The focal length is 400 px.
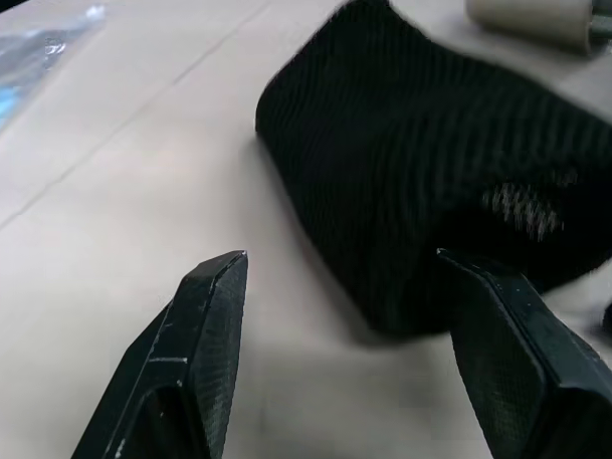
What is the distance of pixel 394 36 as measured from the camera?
0.495 feet

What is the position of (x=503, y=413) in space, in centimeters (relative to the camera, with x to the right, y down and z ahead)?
(3.3, 3.1, 6.7)

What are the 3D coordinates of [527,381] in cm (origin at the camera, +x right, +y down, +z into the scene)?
(3.4, 2.3, 6.1)

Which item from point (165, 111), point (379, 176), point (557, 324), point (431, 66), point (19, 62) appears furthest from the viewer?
point (19, 62)

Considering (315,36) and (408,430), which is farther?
(315,36)

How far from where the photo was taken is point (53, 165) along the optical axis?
0.212 meters

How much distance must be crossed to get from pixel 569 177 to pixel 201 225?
119mm

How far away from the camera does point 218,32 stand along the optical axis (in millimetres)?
306

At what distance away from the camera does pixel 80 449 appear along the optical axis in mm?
52

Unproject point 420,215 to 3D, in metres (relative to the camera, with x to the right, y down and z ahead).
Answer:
(0.025, -0.003, 0.086)

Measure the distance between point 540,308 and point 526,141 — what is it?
39 millimetres

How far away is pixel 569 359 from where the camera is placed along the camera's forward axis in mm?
59

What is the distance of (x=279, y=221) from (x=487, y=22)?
0.178m

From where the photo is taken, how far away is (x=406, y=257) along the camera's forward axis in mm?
90

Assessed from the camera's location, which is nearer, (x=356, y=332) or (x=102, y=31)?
(x=356, y=332)

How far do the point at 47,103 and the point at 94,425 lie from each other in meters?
0.284

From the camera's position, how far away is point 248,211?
0.155 m

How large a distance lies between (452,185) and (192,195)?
117 mm

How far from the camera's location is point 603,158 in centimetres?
8.2

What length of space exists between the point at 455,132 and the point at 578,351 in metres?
0.048

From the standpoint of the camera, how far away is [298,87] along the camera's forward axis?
167 mm

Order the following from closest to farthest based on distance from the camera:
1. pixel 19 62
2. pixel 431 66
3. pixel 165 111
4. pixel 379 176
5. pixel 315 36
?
pixel 379 176 → pixel 431 66 → pixel 315 36 → pixel 165 111 → pixel 19 62
